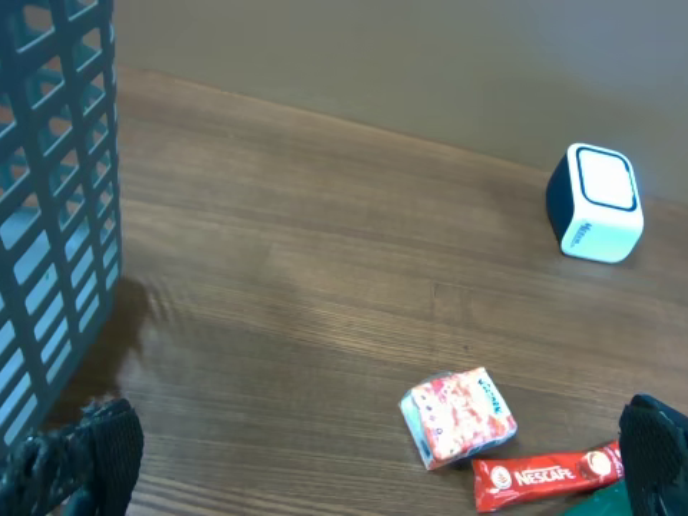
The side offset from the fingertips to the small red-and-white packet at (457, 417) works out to 5.4cm to the right.
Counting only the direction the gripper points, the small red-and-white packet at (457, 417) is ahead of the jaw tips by 17.6cm.
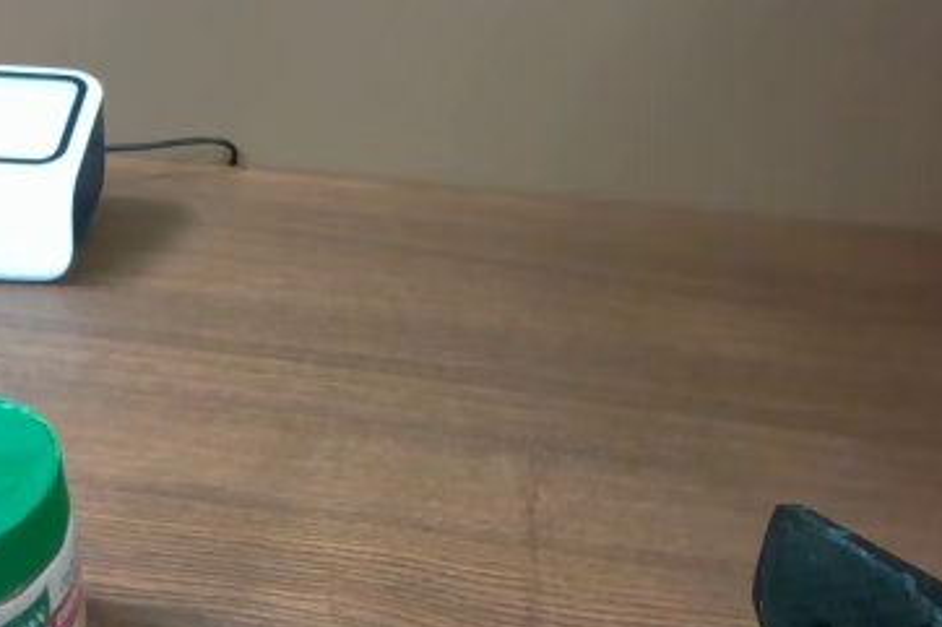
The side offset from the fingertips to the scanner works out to 18.8cm to the left.
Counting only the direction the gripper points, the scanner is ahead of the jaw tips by 35.4cm.
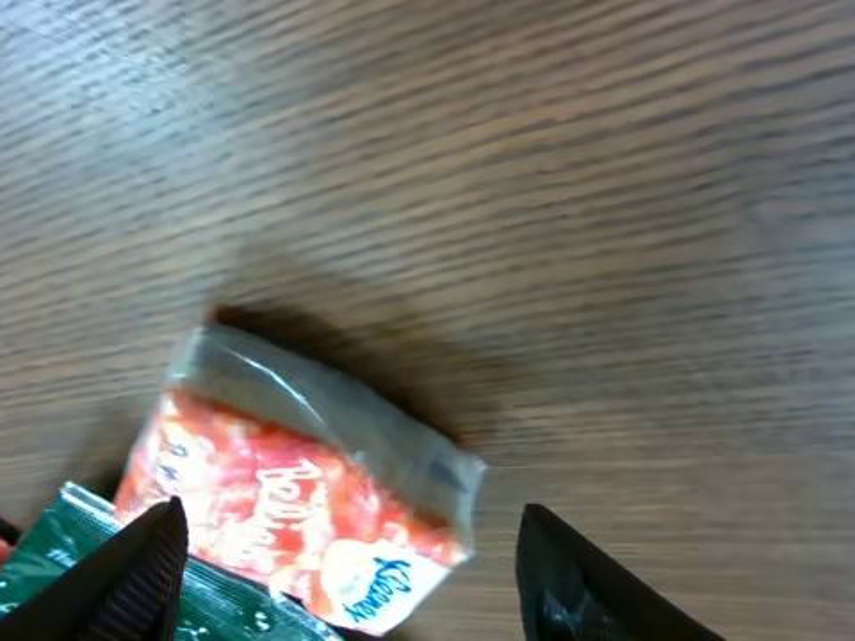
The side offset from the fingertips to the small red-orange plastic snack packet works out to 0.8cm to the left.
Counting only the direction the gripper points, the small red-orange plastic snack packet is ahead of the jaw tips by 1.8cm.
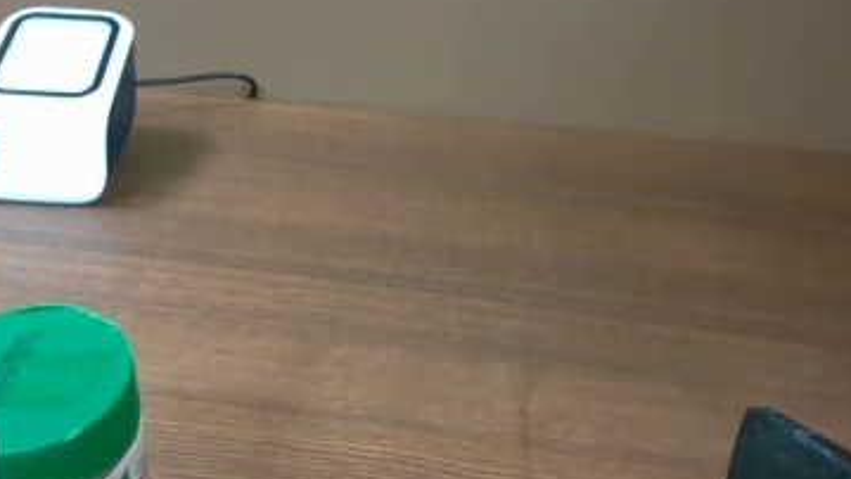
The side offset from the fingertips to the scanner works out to 18.8cm to the left.
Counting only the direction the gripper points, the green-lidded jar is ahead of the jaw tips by 8.8cm.
